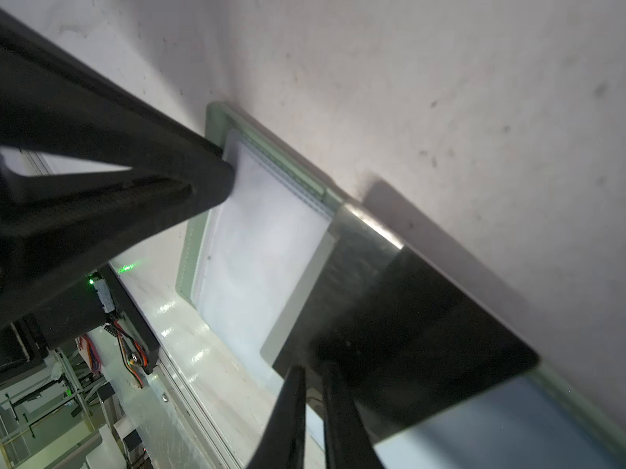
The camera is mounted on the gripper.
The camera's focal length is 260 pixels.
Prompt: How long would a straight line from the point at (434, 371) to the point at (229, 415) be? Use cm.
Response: Around 18.1 cm.

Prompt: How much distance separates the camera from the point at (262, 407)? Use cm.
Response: Around 15.8 cm.

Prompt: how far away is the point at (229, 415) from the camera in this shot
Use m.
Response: Around 0.197 m.

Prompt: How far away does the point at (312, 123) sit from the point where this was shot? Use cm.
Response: Around 7.5 cm.

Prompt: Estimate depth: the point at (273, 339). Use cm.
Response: Around 11.0 cm.

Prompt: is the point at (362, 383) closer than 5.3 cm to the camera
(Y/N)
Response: N.

